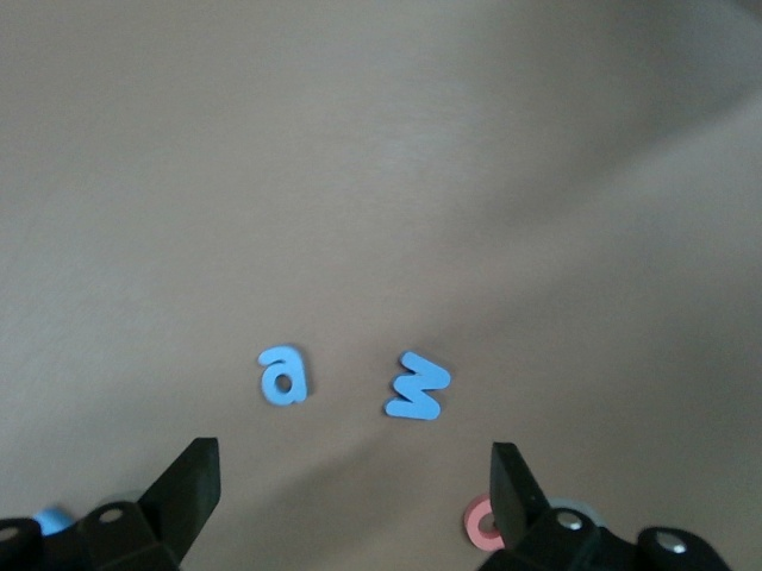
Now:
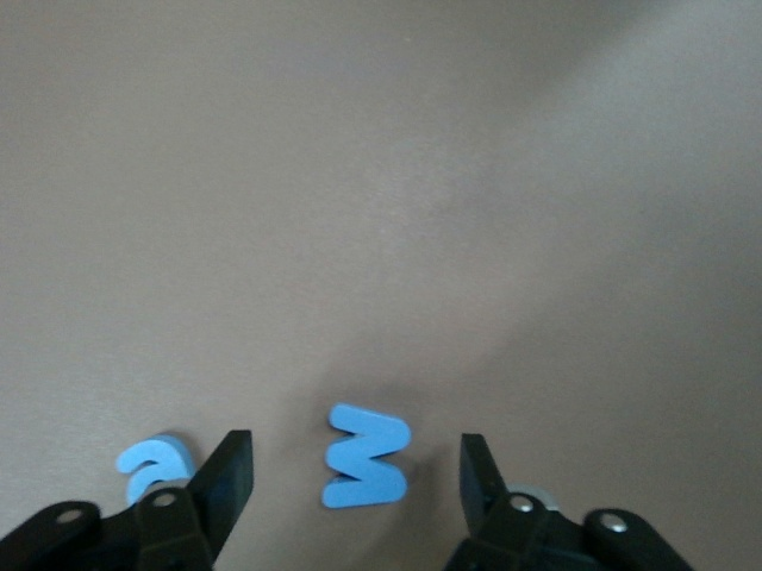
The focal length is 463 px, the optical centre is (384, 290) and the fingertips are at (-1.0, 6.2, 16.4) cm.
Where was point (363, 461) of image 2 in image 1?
[417, 391]
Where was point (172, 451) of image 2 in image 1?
[296, 356]
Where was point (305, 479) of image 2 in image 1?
[375, 394]
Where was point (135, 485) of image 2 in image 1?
[268, 374]
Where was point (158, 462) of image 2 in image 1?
[286, 361]
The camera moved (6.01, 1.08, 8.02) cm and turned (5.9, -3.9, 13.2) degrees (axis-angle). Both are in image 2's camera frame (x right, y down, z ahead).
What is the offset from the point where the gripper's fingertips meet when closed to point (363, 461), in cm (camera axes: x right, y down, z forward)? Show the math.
Same point in image 1: (417, 391)
Lens distortion: small
Corrected for the turn = (417, 391) rotated by (-5.9, 3.9, -13.2) degrees = (479, 429)
Shift in x = 479 - 363 = 116 px
Pixels from centre = 479 - 384 = 95 px
Depth = (focal length * move right - pixels from centre * move ahead) / shift = (463 * 6.01 - 95 * 8.02) / 116 = (2782.63 - 761.9) / 116 = 2020.73 / 116 = 17.4 cm
Right of the camera = (x - centre x) * depth / focal length = (363 - 384) * 17.4 / 463 = -0.8 cm
Down from the camera = (y - centre y) * depth / focal length = (461 - 290) * 17.4 / 463 = 6.4 cm
From the fingertips = (right, down, depth) - fingertips = (-0.8, 6.4, 17.4) - (-1.0, 6.2, 16.4) = (0.2, 0.2, 1.0) cm
Would the fingertips close on that exact spot? maybe
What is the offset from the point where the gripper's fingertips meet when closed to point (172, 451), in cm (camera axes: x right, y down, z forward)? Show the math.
Same point in image 1: (296, 356)
Lens distortion: small
Corrected for the turn = (296, 356) rotated by (-5.9, 3.9, -13.2) degrees = (350, 419)
Shift in x = 350 - 172 = 178 px
Pixels from centre = 350 - 384 = -34 px
Depth = (focal length * move right - pixels from centre * move ahead) / shift = (463 * 6.01 - (-34) * 8.02) / 178 = (2782.63 - (-272.68)) / 178 = 3055.31 / 178 = 17.2 cm
Right of the camera = (x - centre x) * depth / focal length = (172 - 384) * 17.2 / 463 = -7.9 cm
Down from the camera = (y - centre y) * depth / focal length = (451 - 290) * 17.2 / 463 = 6.0 cm
From the fingertips = (right, down, depth) - fingertips = (-7.9, 6.0, 17.2) - (-1.0, 6.2, 16.4) = (-6.9, -0.2, 0.8) cm
Would the fingertips close on that exact spot? no
